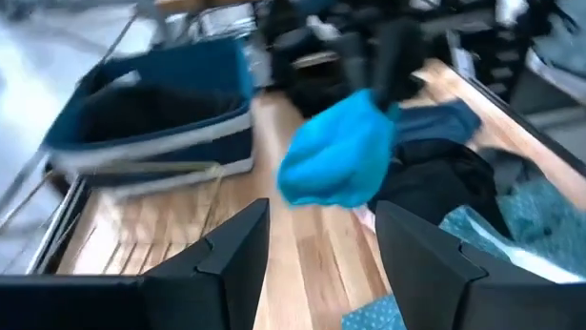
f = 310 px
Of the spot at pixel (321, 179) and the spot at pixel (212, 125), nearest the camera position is the spot at pixel (321, 179).
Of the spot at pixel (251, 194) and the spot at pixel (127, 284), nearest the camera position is the spot at pixel (127, 284).
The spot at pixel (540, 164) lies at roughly 45 cm from the camera.
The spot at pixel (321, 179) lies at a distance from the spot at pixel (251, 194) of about 27 cm.
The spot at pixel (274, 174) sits 50 cm from the camera.
